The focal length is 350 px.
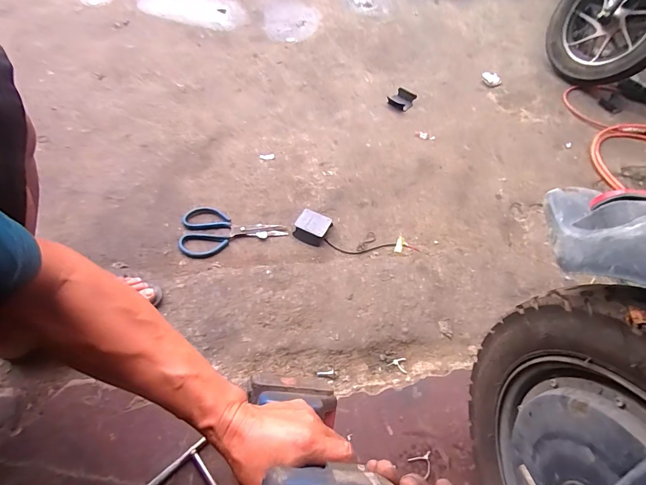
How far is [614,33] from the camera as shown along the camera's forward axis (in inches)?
47.40

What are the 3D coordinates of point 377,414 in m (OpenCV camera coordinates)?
(0.085, 0.266, 0.550)

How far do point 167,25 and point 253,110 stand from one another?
70.3 centimetres

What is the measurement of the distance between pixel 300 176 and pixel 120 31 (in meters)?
1.008

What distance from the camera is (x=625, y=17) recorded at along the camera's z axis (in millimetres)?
1154

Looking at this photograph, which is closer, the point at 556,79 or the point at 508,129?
the point at 508,129

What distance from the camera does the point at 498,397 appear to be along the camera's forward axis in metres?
0.439

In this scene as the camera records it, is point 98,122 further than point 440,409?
Yes

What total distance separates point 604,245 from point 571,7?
1431mm

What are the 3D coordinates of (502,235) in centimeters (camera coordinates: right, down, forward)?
(41.9, -1.6, 83.2)

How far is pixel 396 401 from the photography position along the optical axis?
22.10 inches

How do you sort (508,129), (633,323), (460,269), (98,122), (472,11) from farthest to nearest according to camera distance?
(472,11) > (508,129) > (98,122) > (460,269) > (633,323)

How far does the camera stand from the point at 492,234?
824 millimetres

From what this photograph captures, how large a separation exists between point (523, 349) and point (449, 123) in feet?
2.768

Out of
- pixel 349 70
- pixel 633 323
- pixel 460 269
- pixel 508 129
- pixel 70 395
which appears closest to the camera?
pixel 633 323

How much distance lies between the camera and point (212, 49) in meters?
1.326

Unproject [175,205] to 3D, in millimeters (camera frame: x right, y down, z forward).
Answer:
(-340, -85, 814)

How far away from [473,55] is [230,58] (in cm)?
94.0

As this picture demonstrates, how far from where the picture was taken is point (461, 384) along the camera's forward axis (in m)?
0.586

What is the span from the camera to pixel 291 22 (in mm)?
1411

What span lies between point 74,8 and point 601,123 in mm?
1930

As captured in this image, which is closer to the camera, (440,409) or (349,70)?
(440,409)

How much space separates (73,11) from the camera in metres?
1.314
